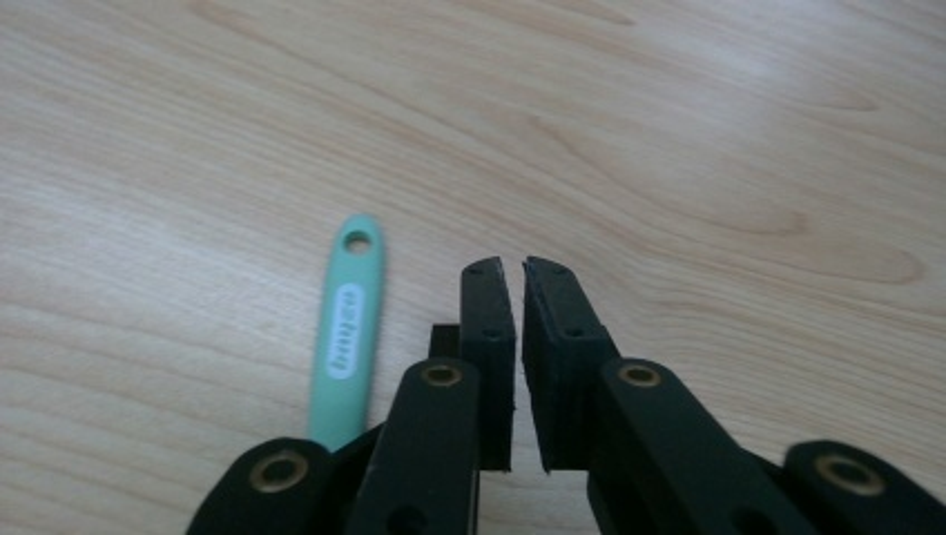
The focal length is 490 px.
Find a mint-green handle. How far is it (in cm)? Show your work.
Position in the image: (342, 366)
Endpoints: (320, 328), (375, 335)
Size in the image = √((375 - 320)² + (335 - 328)²) = 55 px
Real size ≈ 1.4 cm
Distance from the camera = focal length × real size / size in the image = 490 × 1.4 / 55 = 12.5 cm
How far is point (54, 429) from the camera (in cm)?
11.3
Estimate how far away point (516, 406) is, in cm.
11.5
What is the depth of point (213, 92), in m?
0.15
